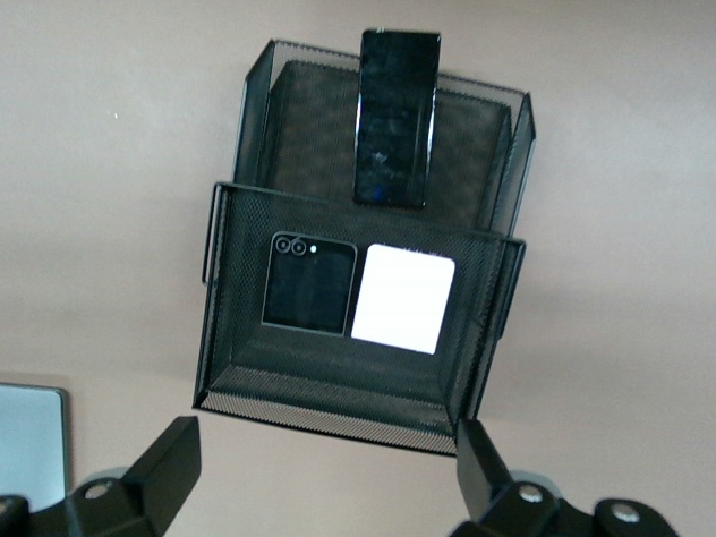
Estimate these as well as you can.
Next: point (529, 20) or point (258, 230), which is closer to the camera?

point (258, 230)

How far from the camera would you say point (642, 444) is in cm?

54.0cm

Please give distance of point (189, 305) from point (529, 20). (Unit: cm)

49.5cm

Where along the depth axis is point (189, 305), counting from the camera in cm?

52.6cm

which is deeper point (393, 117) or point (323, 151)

point (323, 151)

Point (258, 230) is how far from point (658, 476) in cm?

57.8cm

